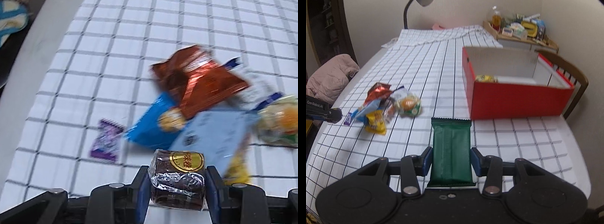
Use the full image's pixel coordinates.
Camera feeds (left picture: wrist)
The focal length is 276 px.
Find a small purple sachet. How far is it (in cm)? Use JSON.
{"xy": [106, 139], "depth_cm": 27.3}
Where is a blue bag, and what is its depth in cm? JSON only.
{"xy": [158, 125], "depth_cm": 26.1}
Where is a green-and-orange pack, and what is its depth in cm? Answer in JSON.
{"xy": [283, 121], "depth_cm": 28.4}
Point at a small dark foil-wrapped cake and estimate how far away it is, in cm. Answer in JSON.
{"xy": [177, 180], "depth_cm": 14.0}
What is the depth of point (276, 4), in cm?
49.1
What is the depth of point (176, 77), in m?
0.288
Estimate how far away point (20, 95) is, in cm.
30.1
